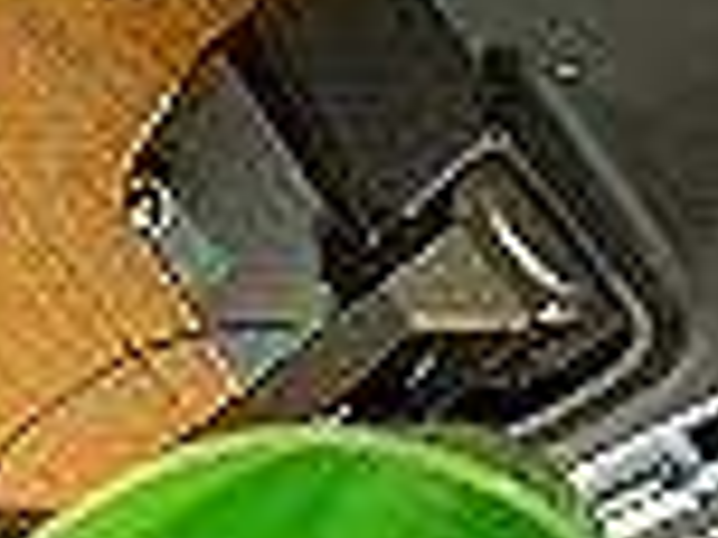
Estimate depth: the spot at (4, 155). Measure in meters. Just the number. 1.430
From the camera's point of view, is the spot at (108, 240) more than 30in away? yes
